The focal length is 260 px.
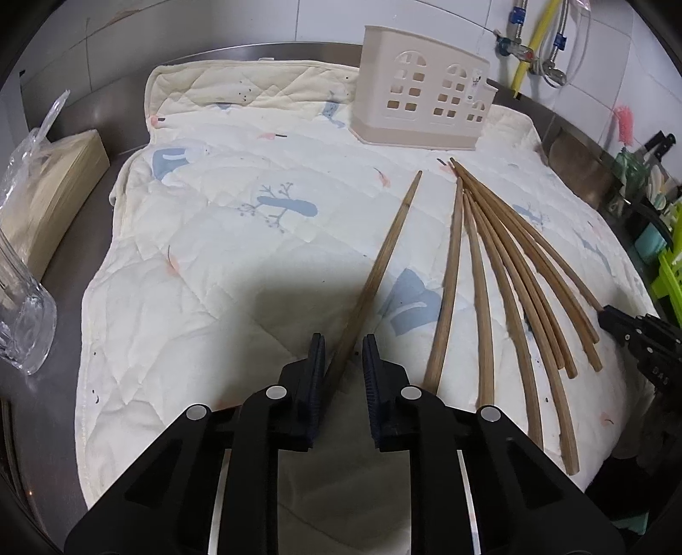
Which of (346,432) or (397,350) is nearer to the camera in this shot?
(346,432)

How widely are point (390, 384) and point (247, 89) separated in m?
0.358

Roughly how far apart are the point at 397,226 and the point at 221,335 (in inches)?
5.52

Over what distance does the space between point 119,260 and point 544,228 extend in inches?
15.73

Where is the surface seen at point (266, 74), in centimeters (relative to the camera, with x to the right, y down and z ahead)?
(-9.8, -25.7, 25.2)

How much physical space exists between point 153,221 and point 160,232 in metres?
0.017

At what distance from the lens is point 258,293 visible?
14.1cm

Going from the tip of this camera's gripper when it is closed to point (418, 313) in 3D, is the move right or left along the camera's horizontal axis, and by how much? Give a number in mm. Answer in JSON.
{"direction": "right", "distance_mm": 43}

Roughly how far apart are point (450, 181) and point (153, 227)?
278 millimetres

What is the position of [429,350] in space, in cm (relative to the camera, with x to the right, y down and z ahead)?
(4.6, 3.9, 13.1)

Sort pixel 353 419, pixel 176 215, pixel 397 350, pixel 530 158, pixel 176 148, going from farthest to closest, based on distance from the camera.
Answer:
pixel 530 158 > pixel 176 148 > pixel 176 215 > pixel 397 350 > pixel 353 419

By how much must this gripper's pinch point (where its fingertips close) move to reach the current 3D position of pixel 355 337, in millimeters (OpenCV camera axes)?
(7, -3, 1)

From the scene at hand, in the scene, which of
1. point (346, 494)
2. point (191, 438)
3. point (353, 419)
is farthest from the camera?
point (353, 419)

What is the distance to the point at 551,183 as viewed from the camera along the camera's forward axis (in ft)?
1.059

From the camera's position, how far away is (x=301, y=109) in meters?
0.304

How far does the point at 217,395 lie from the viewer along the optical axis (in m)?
0.103

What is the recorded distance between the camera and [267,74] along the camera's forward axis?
0.252 m

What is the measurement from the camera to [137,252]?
14.6 cm

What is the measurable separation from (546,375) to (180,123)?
445 mm

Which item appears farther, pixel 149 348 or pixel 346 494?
pixel 149 348

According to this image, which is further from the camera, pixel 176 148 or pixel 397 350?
pixel 176 148

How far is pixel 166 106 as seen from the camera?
234mm

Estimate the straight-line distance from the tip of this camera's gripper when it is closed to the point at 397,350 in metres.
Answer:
0.028

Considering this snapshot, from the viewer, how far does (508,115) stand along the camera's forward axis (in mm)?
393

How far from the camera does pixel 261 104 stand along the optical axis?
11.21 inches

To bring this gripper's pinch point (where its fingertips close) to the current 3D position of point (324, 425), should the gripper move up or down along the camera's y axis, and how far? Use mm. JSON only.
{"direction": "down", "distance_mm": 31}

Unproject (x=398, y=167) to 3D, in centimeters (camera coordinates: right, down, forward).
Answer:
(5.6, -11.0, 24.8)
